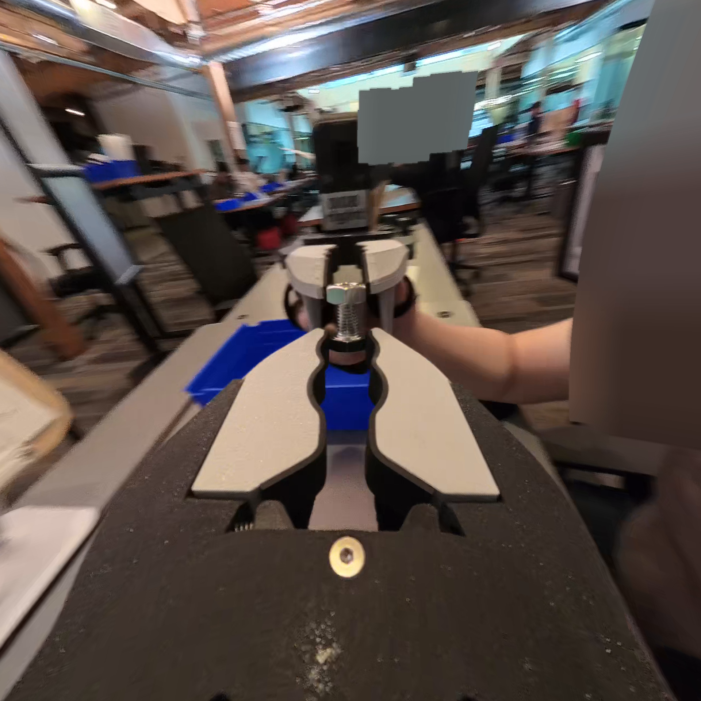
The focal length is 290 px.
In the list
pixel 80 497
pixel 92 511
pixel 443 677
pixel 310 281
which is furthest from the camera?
pixel 80 497

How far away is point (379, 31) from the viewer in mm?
4513

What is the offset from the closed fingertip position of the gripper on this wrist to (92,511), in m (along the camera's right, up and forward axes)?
(-0.353, -0.229, 0.259)

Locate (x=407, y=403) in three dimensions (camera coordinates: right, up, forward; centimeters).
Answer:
(1.7, -1.6, 8.7)

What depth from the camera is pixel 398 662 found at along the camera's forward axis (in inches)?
1.54

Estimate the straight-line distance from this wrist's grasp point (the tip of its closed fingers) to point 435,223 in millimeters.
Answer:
2148

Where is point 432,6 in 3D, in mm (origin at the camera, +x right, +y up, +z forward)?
(1186, 4979, 4255)

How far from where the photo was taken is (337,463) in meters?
0.414

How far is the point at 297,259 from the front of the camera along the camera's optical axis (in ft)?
0.518

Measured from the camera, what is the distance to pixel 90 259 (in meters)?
0.741

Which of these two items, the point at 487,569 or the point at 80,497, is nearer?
the point at 487,569

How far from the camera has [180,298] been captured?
3419 millimetres

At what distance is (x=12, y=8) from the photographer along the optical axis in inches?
136.50

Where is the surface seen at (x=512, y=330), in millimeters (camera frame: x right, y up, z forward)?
(1010, 122, 1831)

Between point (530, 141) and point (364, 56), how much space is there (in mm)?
2981

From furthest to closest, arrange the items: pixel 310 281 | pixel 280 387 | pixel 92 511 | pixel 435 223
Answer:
pixel 435 223, pixel 92 511, pixel 310 281, pixel 280 387

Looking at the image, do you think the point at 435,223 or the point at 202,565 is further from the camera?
the point at 435,223

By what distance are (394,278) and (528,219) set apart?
14.746ft

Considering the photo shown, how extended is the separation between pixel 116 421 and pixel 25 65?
746.2 centimetres

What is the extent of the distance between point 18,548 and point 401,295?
1.855ft

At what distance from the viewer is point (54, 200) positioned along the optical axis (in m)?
0.672

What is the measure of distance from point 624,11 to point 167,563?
796.5cm

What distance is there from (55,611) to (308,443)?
46.1cm

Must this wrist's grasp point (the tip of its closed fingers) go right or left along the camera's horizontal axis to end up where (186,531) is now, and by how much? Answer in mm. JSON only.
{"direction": "left", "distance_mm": 30}

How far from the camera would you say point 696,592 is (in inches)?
10.01

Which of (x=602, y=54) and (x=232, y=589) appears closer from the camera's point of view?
(x=232, y=589)

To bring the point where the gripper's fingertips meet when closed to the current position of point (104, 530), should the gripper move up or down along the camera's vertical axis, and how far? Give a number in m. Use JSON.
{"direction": "down", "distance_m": 0.042}
